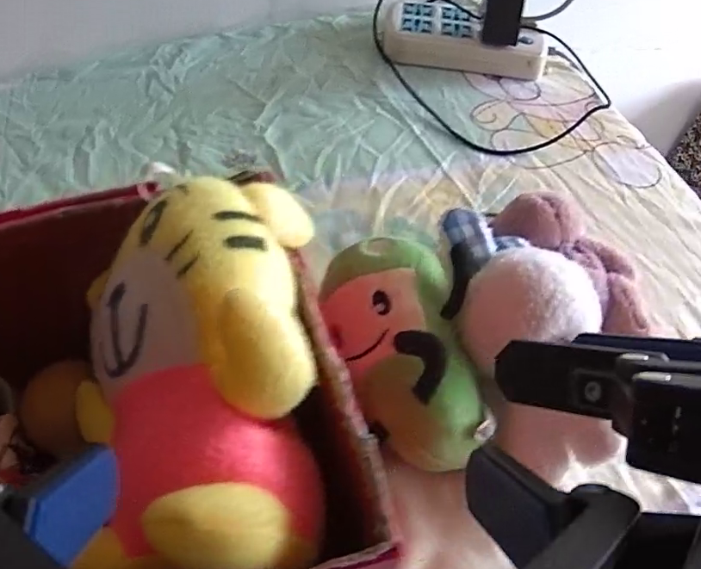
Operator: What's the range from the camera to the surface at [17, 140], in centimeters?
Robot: 53.4 centimeters.
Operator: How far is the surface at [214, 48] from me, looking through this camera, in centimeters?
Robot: 64.3 centimeters.
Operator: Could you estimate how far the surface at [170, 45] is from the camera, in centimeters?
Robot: 65.0 centimeters.
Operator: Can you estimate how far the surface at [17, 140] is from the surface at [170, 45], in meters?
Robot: 0.208 meters.
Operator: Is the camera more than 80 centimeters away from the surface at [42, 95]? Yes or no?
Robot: No.
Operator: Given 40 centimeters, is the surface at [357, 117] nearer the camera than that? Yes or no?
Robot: No.
